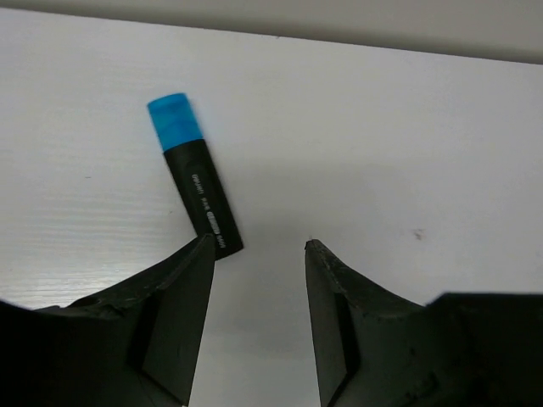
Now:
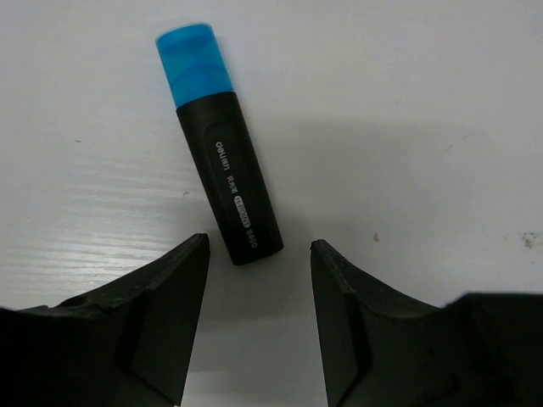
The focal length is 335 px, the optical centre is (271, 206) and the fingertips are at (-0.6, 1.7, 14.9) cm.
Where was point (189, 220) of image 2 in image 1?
[173, 232]
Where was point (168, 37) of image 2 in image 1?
[156, 102]
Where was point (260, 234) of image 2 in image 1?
[227, 238]
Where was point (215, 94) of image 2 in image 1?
[191, 141]
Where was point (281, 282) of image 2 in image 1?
[243, 273]
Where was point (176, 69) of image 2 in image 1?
[163, 124]
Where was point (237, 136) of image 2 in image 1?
[207, 170]
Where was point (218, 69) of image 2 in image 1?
[192, 124]
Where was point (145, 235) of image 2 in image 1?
[139, 246]
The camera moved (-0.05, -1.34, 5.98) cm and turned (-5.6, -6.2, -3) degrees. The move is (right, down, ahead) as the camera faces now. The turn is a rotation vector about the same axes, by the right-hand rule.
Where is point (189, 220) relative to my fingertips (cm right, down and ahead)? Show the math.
Same point in image 1: (173, 232)
Lens distortion: small
Without the rotation = (173, 232) rotated by (5.6, 6.2, 3) degrees = (211, 195)
Disparity in y = 195 - 220 = -25 px
Pixels from centre = 195 - 206 = -11 px
Depth = (focal length × move down - pixels from centre × move ahead) / disparity = (335 × (-1.34) - (-11) × 5.98) / (-25) = (-448.9 - (-65.78)) / (-25) = -383.12 / (-25) = 15.3 cm
Right of the camera = (x - centre x) × depth / focal length = (189 - 271) × 15.3 / 335 = -3.7 cm
Down from the camera = (y - centre y) × depth / focal length = (220 - 206) × 15.3 / 335 = 0.6 cm
Offset = (right, down, depth) - fingertips = (-3.7, 0.6, 15.3) - (-0.6, 1.7, 14.9) = (-3.1, -1.1, 0.4) cm
Between the fingers? maybe
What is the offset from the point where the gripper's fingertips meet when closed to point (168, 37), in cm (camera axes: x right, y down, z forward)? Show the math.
Same point in image 1: (156, 102)
Lens distortion: small
Without the rotation = (156, 102) rotated by (5.6, 6.2, 3) degrees = (198, 64)
Disparity in x = 198 - 168 = 30 px
Pixels from centre = 198 - 271 = -73 px
Depth = (focal length × move right - pixels from centre × move ahead) / disparity = (335 × (-0.05) - (-73) × 5.98) / 30 = (-16.75 - (-436.54)) / 30 = 419.79 / 30 = 14.0 cm
Right of the camera ≈ -4.4 cm
Down from the camera ≈ -7.2 cm
Offset = (right, down, depth) - fingertips = (-4.4, -7.2, 14.0) - (-0.6, 1.7, 14.9) = (-3.8, -8.9, -0.9) cm
Between the fingers? no
